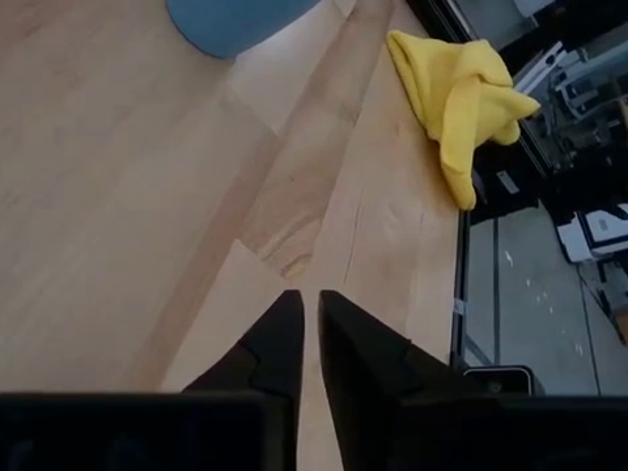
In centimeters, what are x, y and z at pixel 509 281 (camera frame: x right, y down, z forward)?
(110.1, 26.4, 249.5)

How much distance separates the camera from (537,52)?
0.52 m

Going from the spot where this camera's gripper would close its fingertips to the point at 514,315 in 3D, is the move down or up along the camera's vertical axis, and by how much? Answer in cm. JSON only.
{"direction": "down", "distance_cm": 41.7}

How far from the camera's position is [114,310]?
0.15 meters

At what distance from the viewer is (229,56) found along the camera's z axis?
242mm

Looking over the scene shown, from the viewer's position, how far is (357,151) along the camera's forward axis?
1.060 feet

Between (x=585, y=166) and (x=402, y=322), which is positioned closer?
(x=402, y=322)

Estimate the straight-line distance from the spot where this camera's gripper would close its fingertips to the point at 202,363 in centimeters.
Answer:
8.6

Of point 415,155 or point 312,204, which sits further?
point 415,155

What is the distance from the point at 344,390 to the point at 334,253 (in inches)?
7.16

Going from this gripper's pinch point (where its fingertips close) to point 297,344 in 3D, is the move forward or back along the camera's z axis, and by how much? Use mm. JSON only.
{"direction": "back", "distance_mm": 35}

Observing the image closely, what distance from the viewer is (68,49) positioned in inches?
6.75

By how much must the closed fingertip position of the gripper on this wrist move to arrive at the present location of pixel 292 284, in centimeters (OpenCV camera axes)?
(-1.2, 0.6, 11.8)

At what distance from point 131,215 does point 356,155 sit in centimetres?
19.0

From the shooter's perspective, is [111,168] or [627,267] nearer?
[111,168]

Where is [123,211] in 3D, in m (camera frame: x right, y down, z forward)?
(-0.079, -0.010, 0.168)

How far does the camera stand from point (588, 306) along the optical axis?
3539mm

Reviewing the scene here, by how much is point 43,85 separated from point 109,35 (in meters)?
0.05

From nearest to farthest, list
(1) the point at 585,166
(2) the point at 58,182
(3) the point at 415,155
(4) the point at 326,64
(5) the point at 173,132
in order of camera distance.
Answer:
1. (2) the point at 58,182
2. (5) the point at 173,132
3. (4) the point at 326,64
4. (3) the point at 415,155
5. (1) the point at 585,166

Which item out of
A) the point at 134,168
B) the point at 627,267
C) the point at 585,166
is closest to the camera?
the point at 134,168

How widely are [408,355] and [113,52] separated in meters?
0.19

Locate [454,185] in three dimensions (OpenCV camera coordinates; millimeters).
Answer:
(128, -46, 402)

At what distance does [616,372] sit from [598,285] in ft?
2.26

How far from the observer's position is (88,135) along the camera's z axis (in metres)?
0.17

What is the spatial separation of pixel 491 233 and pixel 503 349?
0.69 meters

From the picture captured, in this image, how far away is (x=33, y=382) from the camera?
0.13 m

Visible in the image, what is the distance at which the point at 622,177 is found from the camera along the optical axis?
63.5 cm
